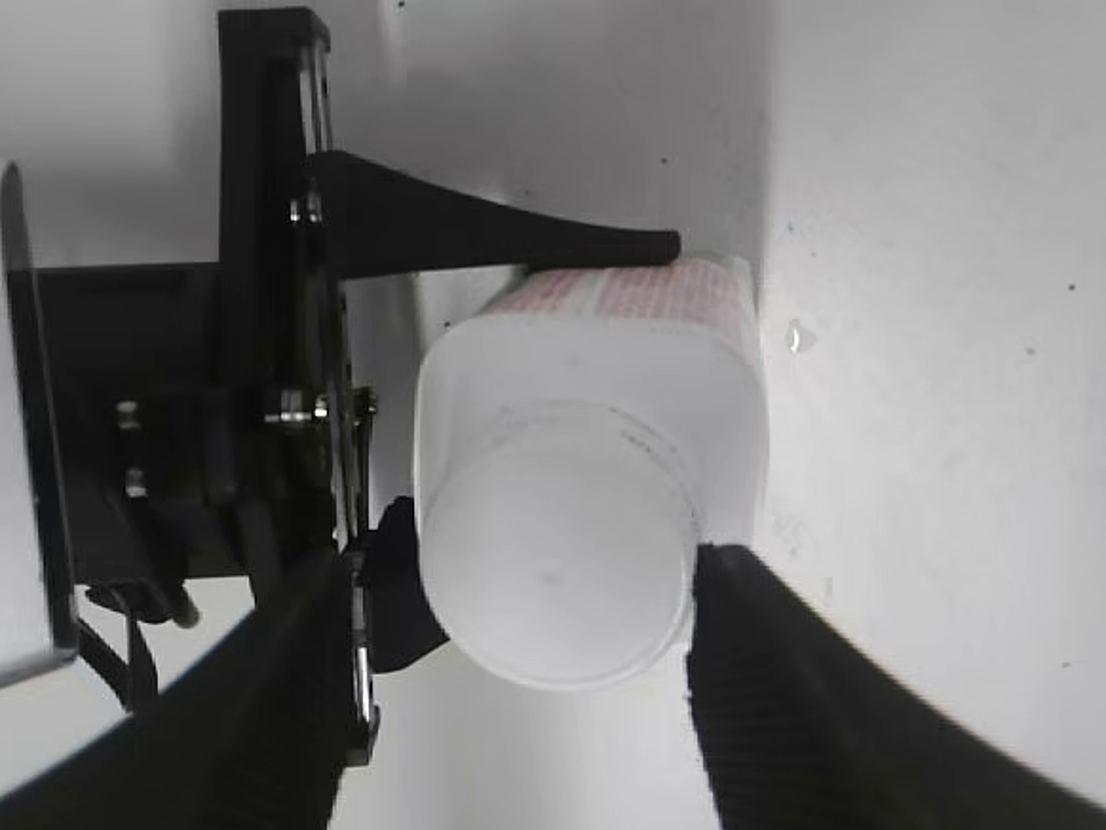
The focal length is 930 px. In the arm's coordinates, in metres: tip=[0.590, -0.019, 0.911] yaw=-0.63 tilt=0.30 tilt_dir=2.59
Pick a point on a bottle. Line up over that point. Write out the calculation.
Bottle: at (593, 422)
Going straight down, the gripper lands at: (538, 585)
Error right in the image: about 0.005 m
Error up in the image: about 0.021 m
Image right, in the arm's axes = (cos(yaw), sin(yaw)) = (cos(-0.63), sin(-0.63)) = (0.808, -0.589)
Image up, in the arm's axes = (-sin(yaw), cos(yaw)) = (0.589, 0.808)
Move = error right * image right + error up * image up = 0.005 * (0.808, -0.589) + 0.021 * (0.589, 0.808) = (0.016, 0.014) m
Target = tip + move = (0.590, -0.019) + (0.016, 0.014) = (0.606, -0.005) m
Distance to move = sqrt(0.016^2 + 0.014^2) = 0.021 m
Lined up already (within 0.02 m)? 0.021 >= 0.02, so no
